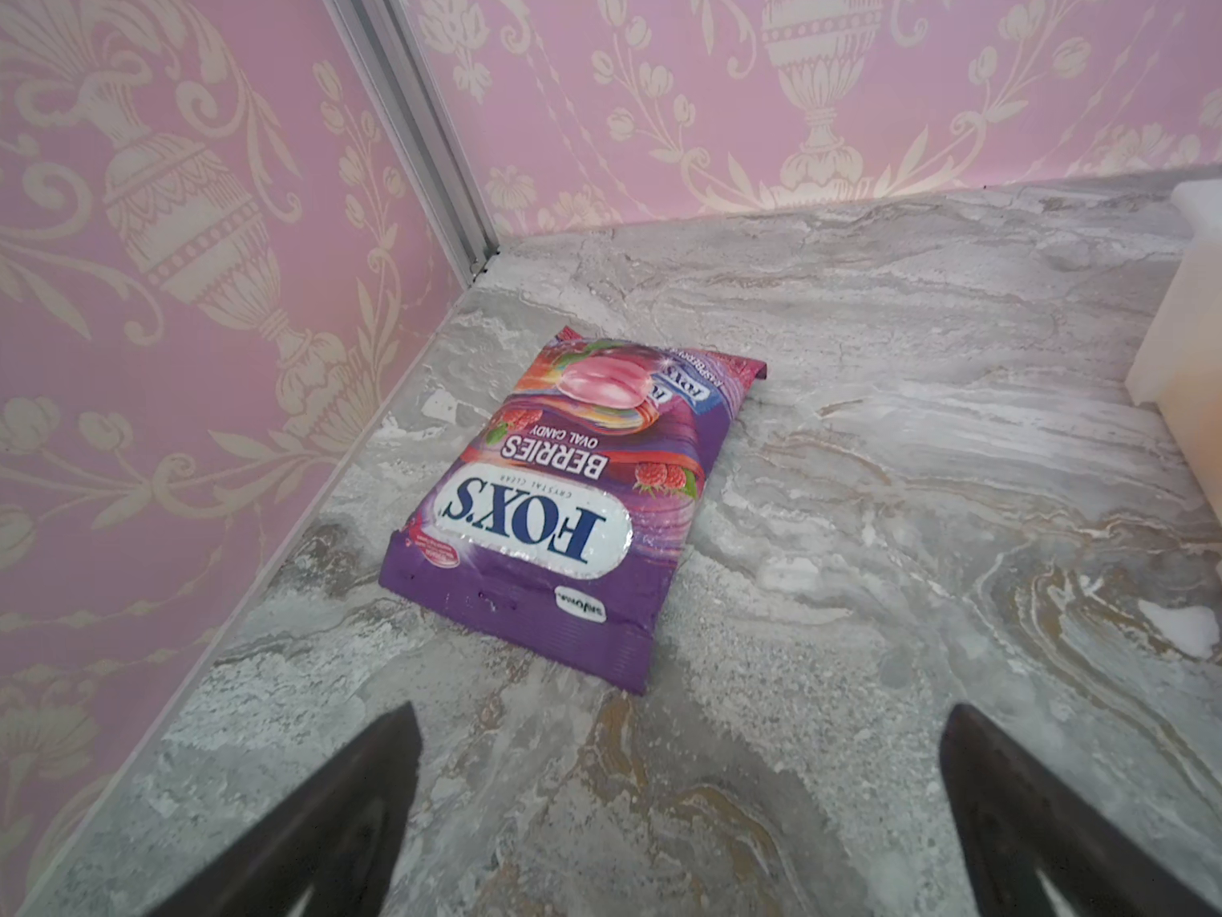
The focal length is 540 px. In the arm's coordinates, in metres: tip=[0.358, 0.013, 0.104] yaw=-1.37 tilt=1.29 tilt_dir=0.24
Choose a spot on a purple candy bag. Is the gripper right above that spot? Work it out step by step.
Purple candy bag: at (537, 547)
Where the gripper would land: (725, 864)
Gap right in the image ≈ -0.066 m
Gap up in the image ≈ 0.095 m
Image right, in the arm's axes = (cos(yaw), sin(yaw)) = (cos(-1.37), sin(-1.37)) = (0.199, -0.980)
Image up, in the arm's axes = (-sin(yaw), cos(yaw)) = (0.980, 0.199)
Move = gap right × image right + gap up × image up = -0.066 × (0.199, -0.980) + 0.095 × (0.980, 0.199) = (0.080, 0.084) m
New position = tip + move = (0.358, 0.013) + (0.080, 0.084) = (0.438, 0.097) m
Length of the move = √(0.080² + 0.084²) = 0.116 m
Lined up (within 0.02 m)? 0.116 ≥ 0.02, so no
